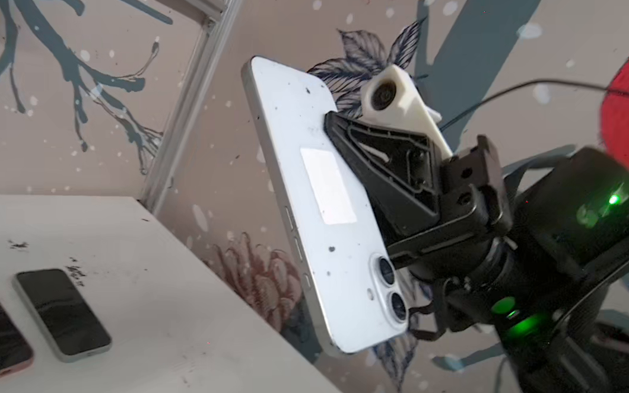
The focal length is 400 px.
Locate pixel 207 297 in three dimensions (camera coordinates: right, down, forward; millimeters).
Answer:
(-190, 167, 679)

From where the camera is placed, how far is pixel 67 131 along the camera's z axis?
2.174 ft

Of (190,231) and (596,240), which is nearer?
(596,240)

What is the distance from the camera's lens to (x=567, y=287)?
12.03 inches

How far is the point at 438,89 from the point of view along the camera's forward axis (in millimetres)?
669

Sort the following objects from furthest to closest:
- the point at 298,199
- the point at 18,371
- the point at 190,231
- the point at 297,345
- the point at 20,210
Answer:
the point at 190,231, the point at 297,345, the point at 20,210, the point at 18,371, the point at 298,199

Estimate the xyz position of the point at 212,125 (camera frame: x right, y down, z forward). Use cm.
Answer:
(-21.8, -13.9, 84.3)

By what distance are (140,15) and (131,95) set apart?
0.135 m

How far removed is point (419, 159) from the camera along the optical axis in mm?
271

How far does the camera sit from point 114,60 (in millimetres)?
688

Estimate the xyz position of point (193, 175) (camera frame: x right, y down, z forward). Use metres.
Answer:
(-0.269, -0.044, 0.865)

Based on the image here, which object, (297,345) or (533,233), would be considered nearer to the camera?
(533,233)

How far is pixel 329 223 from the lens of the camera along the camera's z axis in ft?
0.667

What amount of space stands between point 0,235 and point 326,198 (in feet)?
1.791

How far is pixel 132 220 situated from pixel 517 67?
2.177ft

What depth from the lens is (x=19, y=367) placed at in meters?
0.343

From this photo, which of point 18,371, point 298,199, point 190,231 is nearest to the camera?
point 298,199

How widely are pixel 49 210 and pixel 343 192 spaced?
2.030 feet

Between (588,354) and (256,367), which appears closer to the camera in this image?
(588,354)

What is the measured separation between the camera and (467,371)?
0.655 m

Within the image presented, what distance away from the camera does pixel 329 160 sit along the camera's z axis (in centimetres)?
22.7

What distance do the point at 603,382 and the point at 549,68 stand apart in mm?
435

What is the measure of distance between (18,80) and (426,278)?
63.5cm
